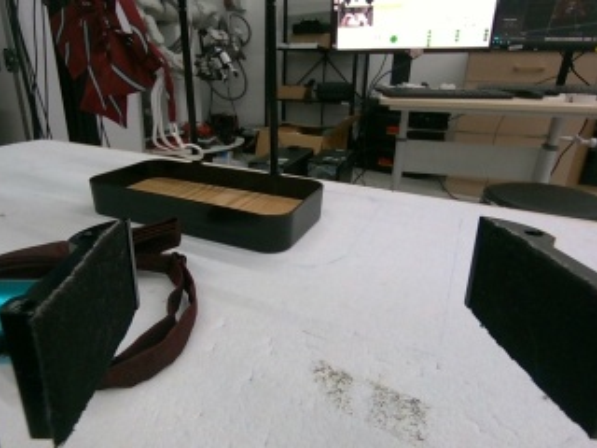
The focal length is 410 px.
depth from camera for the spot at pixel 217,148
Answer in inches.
112.8 inches.
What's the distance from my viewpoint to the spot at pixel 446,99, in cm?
141.6 centimeters.
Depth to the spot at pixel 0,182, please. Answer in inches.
17.0 inches.
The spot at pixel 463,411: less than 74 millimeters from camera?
Nope.
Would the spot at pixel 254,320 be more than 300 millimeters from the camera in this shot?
Nope.
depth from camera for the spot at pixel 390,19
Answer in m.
1.607 meters.
